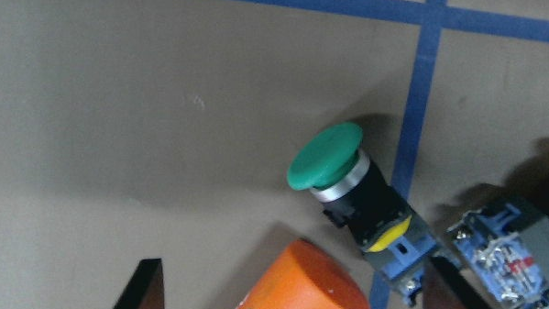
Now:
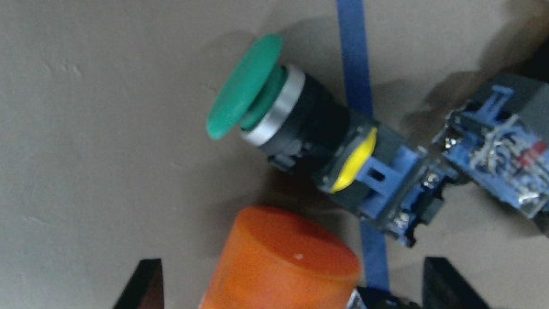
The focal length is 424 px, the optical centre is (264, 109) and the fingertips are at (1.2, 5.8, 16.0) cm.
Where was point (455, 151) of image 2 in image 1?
[463, 244]
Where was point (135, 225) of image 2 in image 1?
[206, 227]
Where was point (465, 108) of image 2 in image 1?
[480, 212]
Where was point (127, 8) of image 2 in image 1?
[253, 71]
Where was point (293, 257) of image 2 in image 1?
[325, 289]
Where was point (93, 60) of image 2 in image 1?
[217, 100]
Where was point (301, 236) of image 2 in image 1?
[334, 275]
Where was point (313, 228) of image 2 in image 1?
[344, 272]
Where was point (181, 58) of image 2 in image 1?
[279, 115]
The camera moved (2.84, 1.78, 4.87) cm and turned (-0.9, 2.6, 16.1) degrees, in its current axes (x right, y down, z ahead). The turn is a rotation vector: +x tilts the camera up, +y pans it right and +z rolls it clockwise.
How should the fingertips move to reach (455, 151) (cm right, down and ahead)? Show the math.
Same point in image 1: (463, 244)
Lens distortion: small
Corrected for the turn = (463, 244) rotated by (0.9, -2.6, -16.1) degrees = (467, 178)
Disparity in y = 178 − 151 = 27 px
Pixels from centre = 178 − 109 = 69 px
Depth = (focal length × move down − pixels from centre × move ahead) / disparity = (424 × 1.78 − 69 × 4.87) / 27 = (754.72 − 336.03) / 27 = 418.69 / 27 = 15.5 cm
Right of the camera = (x − centre x) × depth / focal length = (455 − 264) × 15.5 / 424 = 7.0 cm
Down from the camera = (y − centre y) × depth / focal length = (151 − 109) × 15.5 / 424 = 1.5 cm
From the fingertips = (right, down, depth) − fingertips = (7.0, 1.5, 15.5) − (1.2, 5.8, 16.0) = (5.8, -4.3, -0.5) cm
Is that point where the fingertips would close? no
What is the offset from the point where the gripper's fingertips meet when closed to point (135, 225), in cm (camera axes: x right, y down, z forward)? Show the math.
Same point in image 1: (206, 227)
Lens distortion: small
Corrected for the turn = (206, 227) rotated by (0.9, -2.6, -16.1) degrees = (221, 235)
Disparity in x = 221 − 135 = 86 px
Pixels from centre = 221 − 264 = -43 px
Depth = (focal length × move right − pixels from centre × move ahead) / disparity = (424 × 2.84 − (-43) × 4.87) / 86 = (1204.16 − (-209.41)) / 86 = 1413.57 / 86 = 16.4 cm
Right of the camera = (x − centre x) × depth / focal length = (135 − 264) × 16.4 / 424 = -5.0 cm
Down from the camera = (y − centre y) × depth / focal length = (225 − 109) × 16.4 / 424 = 4.5 cm
From the fingertips = (right, down, depth) − fingertips = (-5.0, 4.5, 16.4) − (1.2, 5.8, 16.0) = (-6.2, -1.3, 0.4) cm
Is that point where the fingertips would close? no
